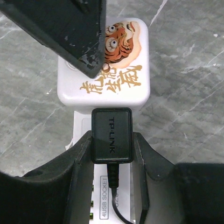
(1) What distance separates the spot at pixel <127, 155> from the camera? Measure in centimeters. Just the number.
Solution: 12.3
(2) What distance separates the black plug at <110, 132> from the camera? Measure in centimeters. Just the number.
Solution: 12.6
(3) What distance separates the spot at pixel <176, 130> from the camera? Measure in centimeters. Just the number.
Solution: 20.3
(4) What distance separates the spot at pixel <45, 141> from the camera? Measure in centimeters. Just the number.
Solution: 20.6
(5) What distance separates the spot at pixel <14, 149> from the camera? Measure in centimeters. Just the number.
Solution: 20.5
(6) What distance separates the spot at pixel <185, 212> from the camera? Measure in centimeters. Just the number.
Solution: 3.0
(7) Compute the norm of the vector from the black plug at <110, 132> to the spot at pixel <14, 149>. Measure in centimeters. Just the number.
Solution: 12.7
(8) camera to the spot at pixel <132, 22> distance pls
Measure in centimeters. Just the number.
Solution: 12.4
